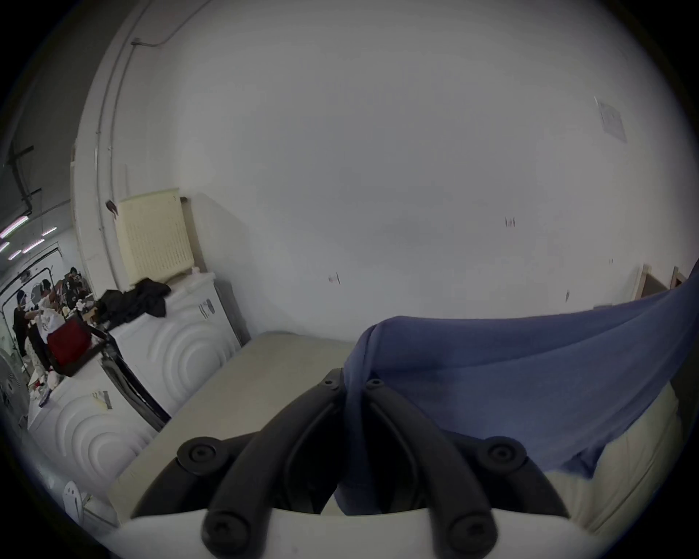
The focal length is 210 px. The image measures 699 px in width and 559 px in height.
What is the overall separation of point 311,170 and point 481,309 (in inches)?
31.99

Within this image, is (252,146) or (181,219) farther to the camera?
(181,219)

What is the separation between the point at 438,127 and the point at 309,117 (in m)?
0.433

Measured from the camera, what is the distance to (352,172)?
624 mm

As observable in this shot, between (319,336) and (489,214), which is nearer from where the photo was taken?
(489,214)

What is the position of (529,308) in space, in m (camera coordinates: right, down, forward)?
(0.723, 0.115, 0.624)

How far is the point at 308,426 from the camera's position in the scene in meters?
0.062

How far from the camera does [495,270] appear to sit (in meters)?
0.618

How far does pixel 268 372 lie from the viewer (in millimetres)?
632

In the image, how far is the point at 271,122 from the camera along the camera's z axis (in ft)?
1.976

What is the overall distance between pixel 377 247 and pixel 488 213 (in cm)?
39.9

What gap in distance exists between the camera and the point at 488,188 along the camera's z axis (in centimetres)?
51.5

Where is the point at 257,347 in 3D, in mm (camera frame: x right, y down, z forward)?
(-373, 273, 758)

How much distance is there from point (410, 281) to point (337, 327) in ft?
1.318

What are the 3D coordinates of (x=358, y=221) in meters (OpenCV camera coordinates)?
(0.030, -0.204, 0.692)

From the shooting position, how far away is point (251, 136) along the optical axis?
64.6 centimetres

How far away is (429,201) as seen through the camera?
1.953 ft

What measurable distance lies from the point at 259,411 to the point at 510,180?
103.9 cm

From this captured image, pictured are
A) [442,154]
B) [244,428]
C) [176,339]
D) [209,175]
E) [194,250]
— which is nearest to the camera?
[244,428]

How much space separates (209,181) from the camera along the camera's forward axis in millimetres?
784

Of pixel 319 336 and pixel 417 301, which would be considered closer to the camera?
pixel 417 301

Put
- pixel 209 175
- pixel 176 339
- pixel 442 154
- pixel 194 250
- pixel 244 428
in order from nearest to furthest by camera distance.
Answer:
pixel 244 428
pixel 442 154
pixel 176 339
pixel 209 175
pixel 194 250

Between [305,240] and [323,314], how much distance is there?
1.127 feet
